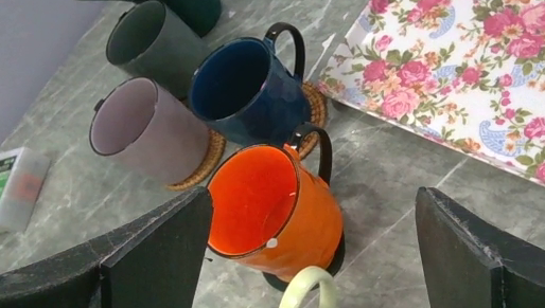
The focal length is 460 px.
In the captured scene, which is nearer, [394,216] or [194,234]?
[194,234]

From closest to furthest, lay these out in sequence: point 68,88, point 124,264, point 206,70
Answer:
point 124,264
point 206,70
point 68,88

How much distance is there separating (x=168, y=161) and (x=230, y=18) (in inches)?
9.35

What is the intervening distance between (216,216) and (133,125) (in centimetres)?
19.4

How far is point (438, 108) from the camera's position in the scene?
15.18 inches

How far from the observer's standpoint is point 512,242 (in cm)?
8.9

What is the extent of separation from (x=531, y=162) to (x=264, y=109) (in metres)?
0.219

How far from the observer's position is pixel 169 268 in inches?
4.59

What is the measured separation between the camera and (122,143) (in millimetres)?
503

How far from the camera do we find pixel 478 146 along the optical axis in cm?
35.2

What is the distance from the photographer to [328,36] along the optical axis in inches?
19.77

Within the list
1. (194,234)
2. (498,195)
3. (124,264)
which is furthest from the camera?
(498,195)

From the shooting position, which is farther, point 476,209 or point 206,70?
point 206,70

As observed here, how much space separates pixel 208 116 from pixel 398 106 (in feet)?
0.568

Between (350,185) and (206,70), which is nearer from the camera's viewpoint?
(350,185)

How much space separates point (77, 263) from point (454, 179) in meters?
0.321

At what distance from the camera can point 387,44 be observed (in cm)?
44.7

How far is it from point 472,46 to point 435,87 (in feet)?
0.167

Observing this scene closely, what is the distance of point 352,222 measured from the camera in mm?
388

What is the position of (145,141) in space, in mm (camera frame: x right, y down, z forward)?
(-116, -12, 446)

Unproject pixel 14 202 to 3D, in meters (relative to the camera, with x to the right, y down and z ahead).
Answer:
(-0.329, 0.062, 0.637)

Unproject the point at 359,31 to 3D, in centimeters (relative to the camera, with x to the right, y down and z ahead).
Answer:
(9.1, -12.8, 46.6)

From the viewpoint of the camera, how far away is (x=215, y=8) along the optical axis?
0.618 meters
